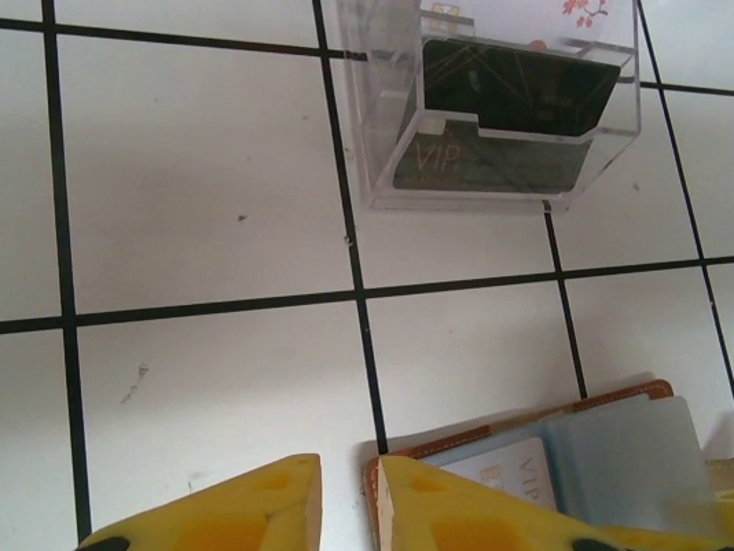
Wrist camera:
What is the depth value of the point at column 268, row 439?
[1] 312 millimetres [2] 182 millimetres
2
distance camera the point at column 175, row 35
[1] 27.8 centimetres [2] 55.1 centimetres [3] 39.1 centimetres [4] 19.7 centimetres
4
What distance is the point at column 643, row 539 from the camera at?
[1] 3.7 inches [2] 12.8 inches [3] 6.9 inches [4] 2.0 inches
3
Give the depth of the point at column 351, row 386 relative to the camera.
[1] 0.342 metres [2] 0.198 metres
2
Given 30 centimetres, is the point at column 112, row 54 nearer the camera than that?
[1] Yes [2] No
1
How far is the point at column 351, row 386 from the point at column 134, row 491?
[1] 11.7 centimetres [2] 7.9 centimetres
2
